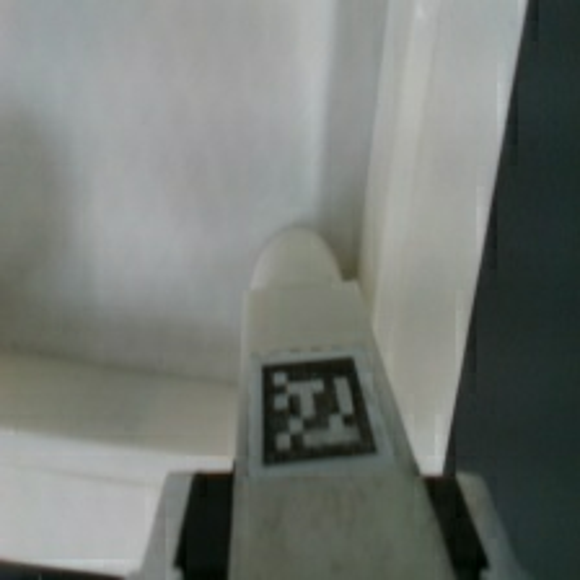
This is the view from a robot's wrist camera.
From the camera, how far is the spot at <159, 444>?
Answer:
0.125 metres.
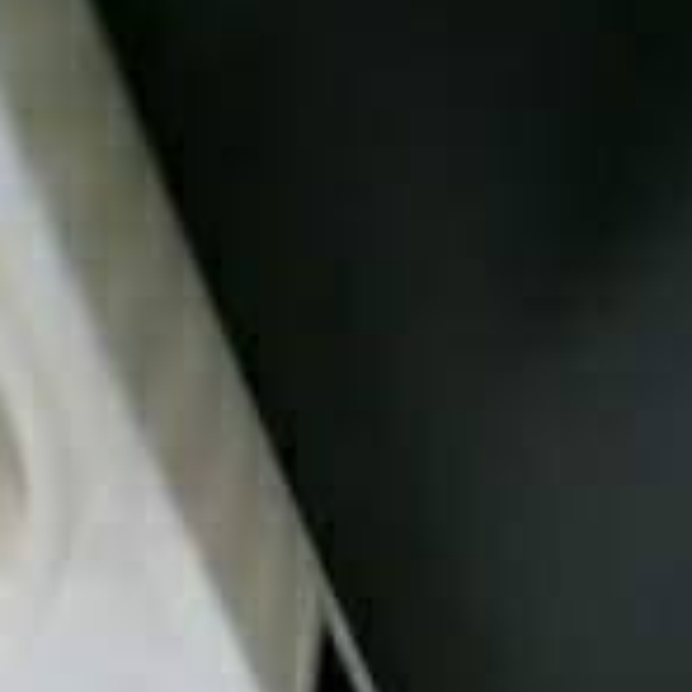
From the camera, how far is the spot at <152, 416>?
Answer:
0.094 metres.
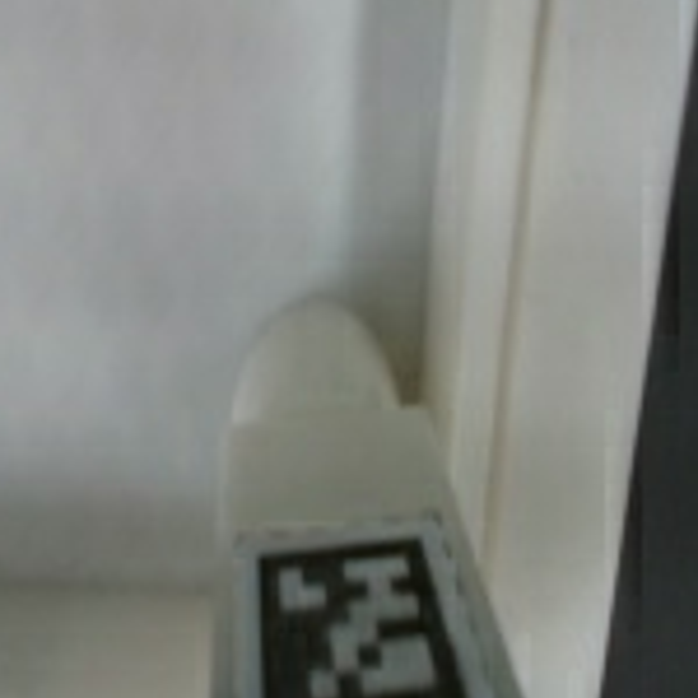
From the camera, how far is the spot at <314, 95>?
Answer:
0.129 metres.
